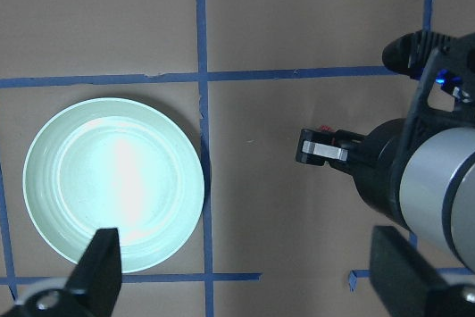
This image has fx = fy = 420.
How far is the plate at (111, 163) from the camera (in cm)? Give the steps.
Physical size ≈ 19.7 cm
Opposite edges: (24, 167), (203, 199)
Size in pixels = √((203 − 24)² + (199 − 167)²) = 182 px
Distance from the camera = focal length × physical size ÷ size in pixels = 420 × 19.7 ÷ 182 = 45.5 cm
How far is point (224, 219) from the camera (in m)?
0.482
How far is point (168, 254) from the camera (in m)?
0.468
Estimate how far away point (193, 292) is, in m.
0.501
